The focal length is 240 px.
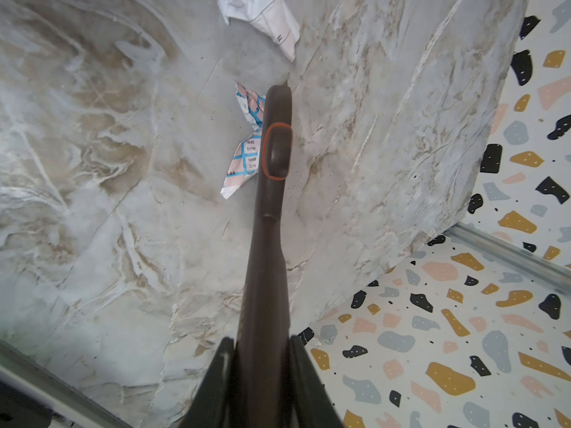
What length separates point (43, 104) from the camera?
0.138 meters

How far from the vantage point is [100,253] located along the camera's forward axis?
0.193m

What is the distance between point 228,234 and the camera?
0.257m

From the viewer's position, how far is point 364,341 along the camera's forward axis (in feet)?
1.539

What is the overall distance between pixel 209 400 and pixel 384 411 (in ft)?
1.448

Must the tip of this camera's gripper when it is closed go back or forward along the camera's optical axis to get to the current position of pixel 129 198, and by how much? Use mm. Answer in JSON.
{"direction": "forward", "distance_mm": 95}

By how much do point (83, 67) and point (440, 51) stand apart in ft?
1.228

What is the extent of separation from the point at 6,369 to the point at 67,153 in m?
0.194

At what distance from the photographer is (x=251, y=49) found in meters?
0.195

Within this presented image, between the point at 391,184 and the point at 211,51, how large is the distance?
29.9 centimetres

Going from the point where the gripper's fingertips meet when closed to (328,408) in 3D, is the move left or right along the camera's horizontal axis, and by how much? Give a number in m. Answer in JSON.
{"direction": "right", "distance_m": 0.022}

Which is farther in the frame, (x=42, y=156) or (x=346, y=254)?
(x=346, y=254)

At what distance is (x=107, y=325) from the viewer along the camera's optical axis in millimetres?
223

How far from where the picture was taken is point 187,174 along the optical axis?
0.207 metres

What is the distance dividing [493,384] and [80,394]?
566 millimetres

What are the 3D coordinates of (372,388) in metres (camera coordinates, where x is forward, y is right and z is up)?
(0.415, 0.139, -0.268)

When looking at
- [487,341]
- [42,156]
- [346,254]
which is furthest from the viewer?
[487,341]

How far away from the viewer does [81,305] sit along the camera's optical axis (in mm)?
201

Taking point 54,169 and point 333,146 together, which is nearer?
point 54,169

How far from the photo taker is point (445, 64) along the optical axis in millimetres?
329

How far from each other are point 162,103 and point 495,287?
63.9 centimetres

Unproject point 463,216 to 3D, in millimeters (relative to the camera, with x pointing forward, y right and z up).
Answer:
(566, 380, -5)

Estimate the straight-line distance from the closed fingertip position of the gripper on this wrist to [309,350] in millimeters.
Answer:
424

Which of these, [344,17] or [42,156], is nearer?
[42,156]

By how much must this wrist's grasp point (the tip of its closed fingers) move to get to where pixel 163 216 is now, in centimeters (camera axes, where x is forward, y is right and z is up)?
(11.6, -10.1, 4.8)

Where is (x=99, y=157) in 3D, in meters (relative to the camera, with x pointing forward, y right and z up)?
(0.166, -0.140, 0.039)

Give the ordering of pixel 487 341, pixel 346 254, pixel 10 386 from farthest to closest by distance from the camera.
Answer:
pixel 487 341
pixel 346 254
pixel 10 386
